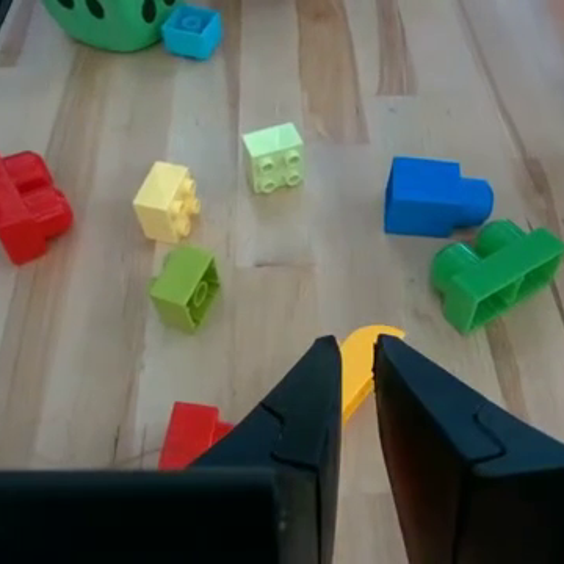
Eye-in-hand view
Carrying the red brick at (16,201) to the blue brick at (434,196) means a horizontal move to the right in the frame.
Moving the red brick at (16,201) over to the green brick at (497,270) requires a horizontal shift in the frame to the right.
